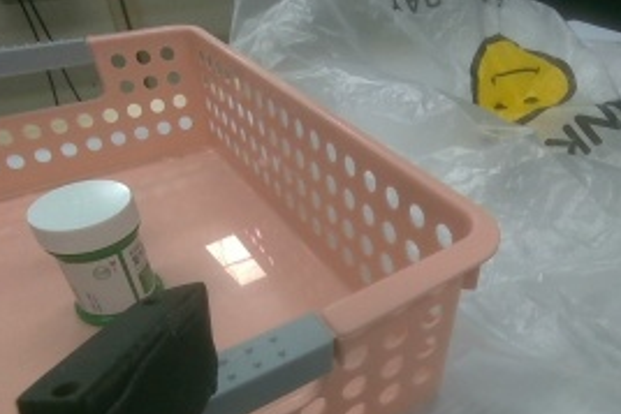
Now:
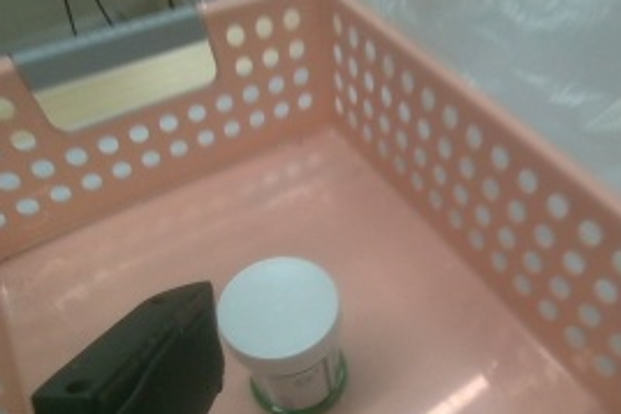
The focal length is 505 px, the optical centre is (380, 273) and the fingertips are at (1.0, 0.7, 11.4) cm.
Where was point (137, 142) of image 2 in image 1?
[31, 139]
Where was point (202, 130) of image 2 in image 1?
[91, 136]
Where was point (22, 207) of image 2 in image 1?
out of view
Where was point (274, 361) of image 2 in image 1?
[65, 234]
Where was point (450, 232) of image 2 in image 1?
[287, 211]
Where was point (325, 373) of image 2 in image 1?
[127, 272]
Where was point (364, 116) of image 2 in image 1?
[232, 133]
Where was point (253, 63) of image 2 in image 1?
[136, 86]
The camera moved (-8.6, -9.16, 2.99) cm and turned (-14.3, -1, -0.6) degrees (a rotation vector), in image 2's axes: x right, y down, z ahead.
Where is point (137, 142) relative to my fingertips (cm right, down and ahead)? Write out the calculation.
Same point in image 1: (31, 139)
Lens distortion: small
Without the rotation = (31, 139) rotated by (14.3, 1, 0.6) degrees = (10, -10)
Disparity in y = -10 - 142 = -152 px
Pixels from centre = -10 - 273 = -283 px
Depth = (focal length × move down - pixels from centre × move ahead) / disparity = (505 × (-9.16) - (-283) × 2.99) / (-152) = (-4625.8 - (-846.17)) / (-152) = -3779.63 / (-152) = 24.9 cm
Right of the camera = (x - centre x) × depth / focal length = (137 - 380) × 24.9 / 505 = -12.0 cm
Down from the camera = (y - centre y) × depth / focal length = (142 - 273) × 24.9 / 505 = -6.5 cm
Offset = (right, down, depth) - fingertips = (-12.0, -6.5, 24.9) - (1.0, 0.7, 11.4) = (-13.0, -7.2, 13.5) cm
Would the fingertips close on that exact spot? no
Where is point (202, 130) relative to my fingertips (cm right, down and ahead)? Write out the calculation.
Same point in image 1: (91, 136)
Lens distortion: small
Without the rotation = (91, 136) rotated by (14.3, 1, 0.6) degrees = (74, -14)
Disparity in y = -14 - 130 = -144 px
Pixels from centre = -14 - 273 = -287 px
Depth = (focal length × move down - pixels from centre × move ahead) / disparity = (505 × (-9.16) - (-287) × 2.99) / (-144) = (-4625.8 - (-858.13)) / (-144) = -3767.67 / (-144) = 26.2 cm
Right of the camera = (x - centre x) × depth / focal length = (202 - 380) × 26.2 / 505 = -9.2 cm
Down from the camera = (y - centre y) × depth / focal length = (130 - 273) × 26.2 / 505 = -7.4 cm
Offset = (right, down, depth) - fingertips = (-9.2, -7.4, 26.2) - (1.0, 0.7, 11.4) = (-10.2, -8.1, 14.8) cm
Would the fingertips close on that exact spot? no
